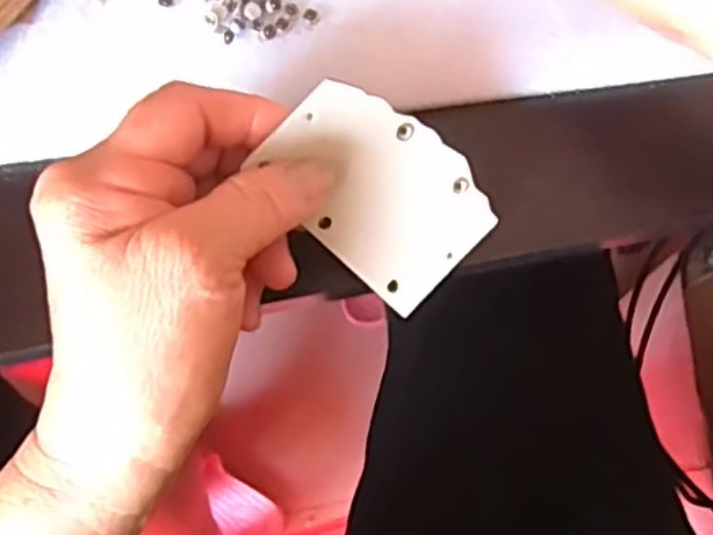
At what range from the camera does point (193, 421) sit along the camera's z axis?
0.238 m

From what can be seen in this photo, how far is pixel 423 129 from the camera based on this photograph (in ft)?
0.925

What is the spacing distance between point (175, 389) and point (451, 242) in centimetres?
11.9

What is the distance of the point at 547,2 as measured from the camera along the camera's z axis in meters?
0.327

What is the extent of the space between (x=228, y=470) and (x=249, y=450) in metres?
0.036

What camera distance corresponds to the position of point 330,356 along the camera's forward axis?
1.037m

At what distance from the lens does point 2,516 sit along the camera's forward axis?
23.9 cm

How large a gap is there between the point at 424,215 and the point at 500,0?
0.333ft

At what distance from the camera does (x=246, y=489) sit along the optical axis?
0.988 m

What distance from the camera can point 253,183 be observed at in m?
0.246

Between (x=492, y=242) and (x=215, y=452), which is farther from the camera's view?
(x=215, y=452)

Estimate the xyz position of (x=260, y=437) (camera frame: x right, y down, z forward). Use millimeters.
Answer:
(-122, 216, 1022)

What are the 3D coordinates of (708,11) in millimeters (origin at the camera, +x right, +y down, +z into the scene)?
(110, -80, 249)

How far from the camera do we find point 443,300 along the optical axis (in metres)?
0.496

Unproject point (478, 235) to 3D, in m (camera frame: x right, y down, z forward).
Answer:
(0.046, -0.012, 0.300)

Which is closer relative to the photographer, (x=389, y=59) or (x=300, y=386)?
(x=389, y=59)

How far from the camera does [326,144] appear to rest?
0.893 feet

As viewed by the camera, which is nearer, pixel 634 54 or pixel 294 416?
pixel 634 54

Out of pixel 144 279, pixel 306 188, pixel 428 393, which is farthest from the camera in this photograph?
pixel 428 393

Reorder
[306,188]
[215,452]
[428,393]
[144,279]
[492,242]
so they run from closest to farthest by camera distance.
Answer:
[144,279] < [306,188] < [492,242] < [428,393] < [215,452]

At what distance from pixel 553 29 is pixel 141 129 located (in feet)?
0.578

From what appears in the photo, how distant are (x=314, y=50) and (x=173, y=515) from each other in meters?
0.611
